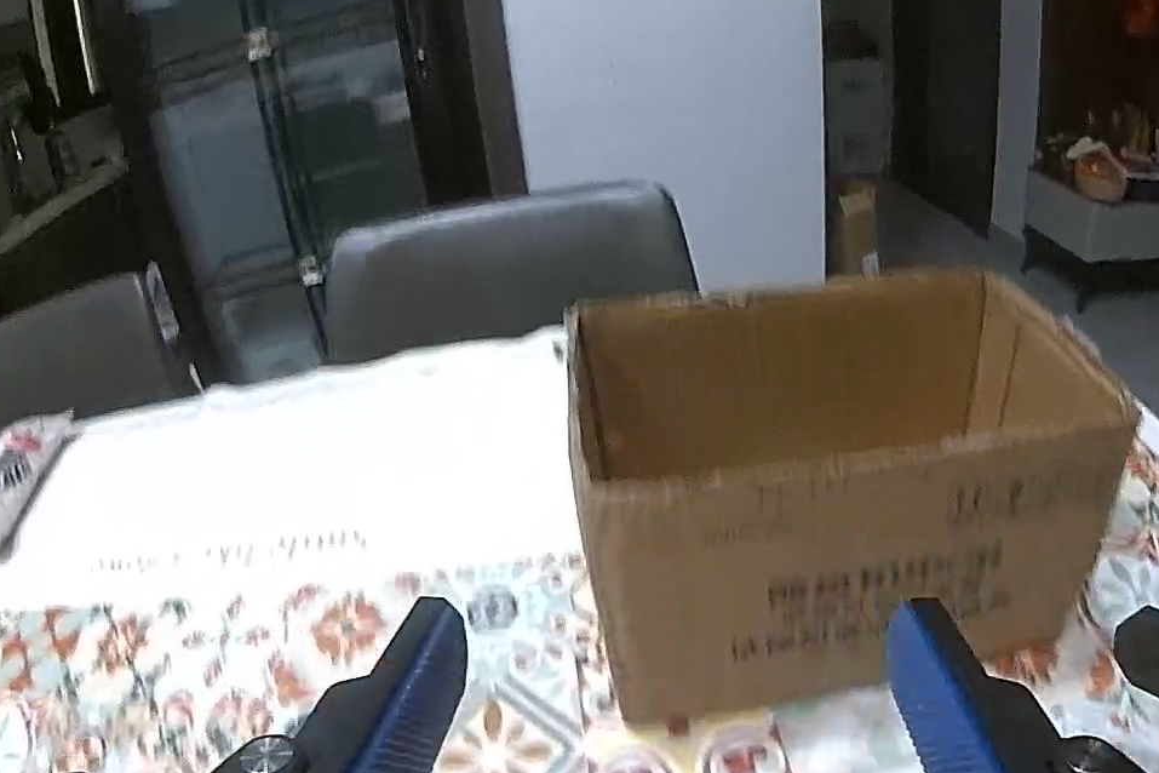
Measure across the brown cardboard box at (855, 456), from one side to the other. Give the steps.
Actual span ≈ 20.0 cm
Edge pixels: (838, 281), (878, 679)
Span in the image = √((878 − 838)² + (679 − 281)²) = 400 px
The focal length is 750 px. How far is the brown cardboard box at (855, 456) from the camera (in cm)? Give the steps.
Distance from the camera = focal length × actual span / span in the image = 750 × 20.0 / 400 = 37.5 cm
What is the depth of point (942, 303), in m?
0.38
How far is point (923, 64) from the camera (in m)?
2.94
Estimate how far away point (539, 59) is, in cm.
122.1
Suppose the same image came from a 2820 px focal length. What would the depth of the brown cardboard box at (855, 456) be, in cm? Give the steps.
Distance from the camera = focal length × actual span / span in the image = 2820 × 20.0 / 400 = 141.0 cm
